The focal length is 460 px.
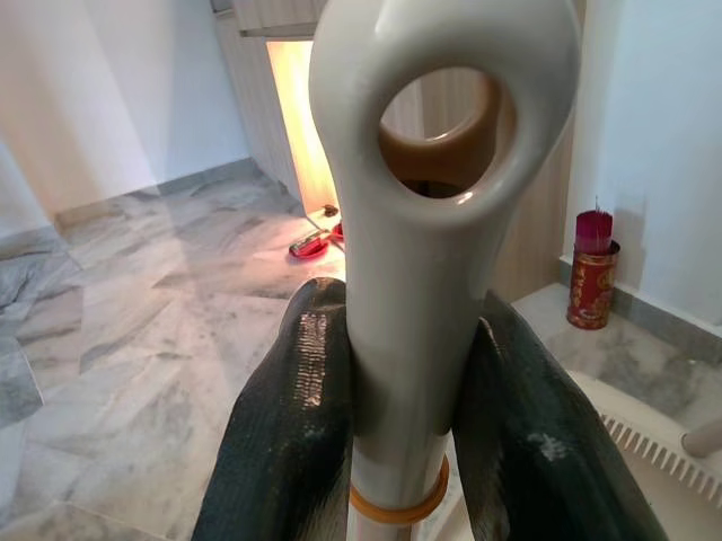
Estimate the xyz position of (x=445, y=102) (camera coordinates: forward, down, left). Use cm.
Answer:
(92.5, -33.6, -15.5)

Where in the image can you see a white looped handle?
[434,215]

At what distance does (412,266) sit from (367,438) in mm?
40

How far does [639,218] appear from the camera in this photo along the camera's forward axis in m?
1.063

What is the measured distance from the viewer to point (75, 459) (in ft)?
3.427

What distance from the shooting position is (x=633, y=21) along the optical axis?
3.047 feet

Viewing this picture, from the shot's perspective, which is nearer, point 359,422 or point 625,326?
point 359,422

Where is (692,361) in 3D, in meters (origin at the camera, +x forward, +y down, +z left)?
(1.037, 0.208, -0.730)

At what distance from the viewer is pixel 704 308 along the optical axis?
100.2 cm

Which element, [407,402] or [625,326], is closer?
[407,402]

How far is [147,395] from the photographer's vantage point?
3.908ft

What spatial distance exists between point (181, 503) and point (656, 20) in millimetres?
1335

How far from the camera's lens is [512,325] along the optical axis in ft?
0.251

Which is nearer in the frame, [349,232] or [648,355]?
[349,232]

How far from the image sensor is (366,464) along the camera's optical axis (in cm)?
9.0

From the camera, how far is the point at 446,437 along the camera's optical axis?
0.090 m

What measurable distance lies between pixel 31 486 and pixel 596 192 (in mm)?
1471

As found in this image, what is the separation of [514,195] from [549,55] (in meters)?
0.019
